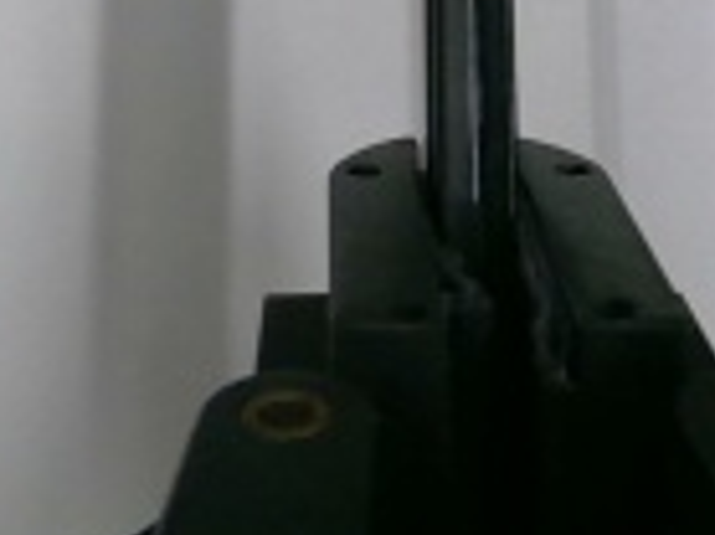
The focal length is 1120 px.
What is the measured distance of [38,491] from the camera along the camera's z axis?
0.181 m

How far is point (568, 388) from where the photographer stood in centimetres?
7.7

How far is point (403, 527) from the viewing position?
0.261 feet

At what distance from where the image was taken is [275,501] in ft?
0.211

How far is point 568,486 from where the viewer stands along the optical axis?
0.258ft

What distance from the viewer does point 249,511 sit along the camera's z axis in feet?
0.209
